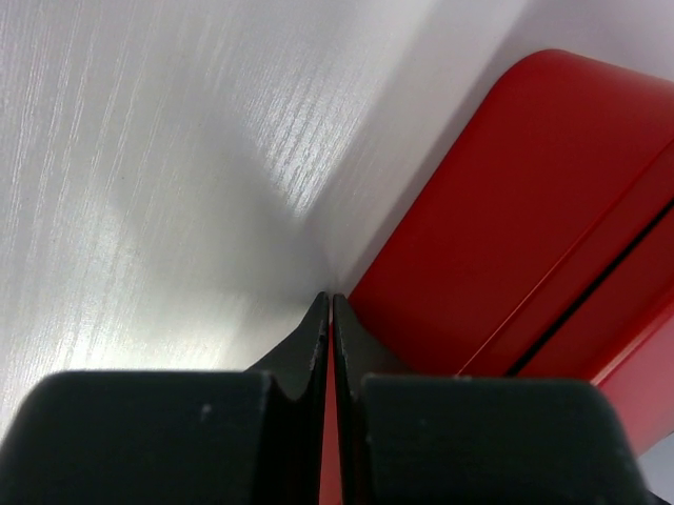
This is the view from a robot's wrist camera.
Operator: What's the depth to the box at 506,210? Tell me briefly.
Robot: Roughly 0.107 m from the viewpoint.
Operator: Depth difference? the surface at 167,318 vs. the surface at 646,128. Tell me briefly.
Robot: Approximately 0.041 m.
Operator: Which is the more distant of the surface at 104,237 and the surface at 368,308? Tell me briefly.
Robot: The surface at 368,308, by depth.
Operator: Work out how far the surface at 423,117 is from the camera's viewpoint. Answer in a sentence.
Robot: The camera is 0.120 m from the surface at 423,117.
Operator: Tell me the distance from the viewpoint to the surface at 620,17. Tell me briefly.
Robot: 0.126 m.
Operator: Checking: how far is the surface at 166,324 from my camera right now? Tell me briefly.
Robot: Somewhere near 0.130 m.
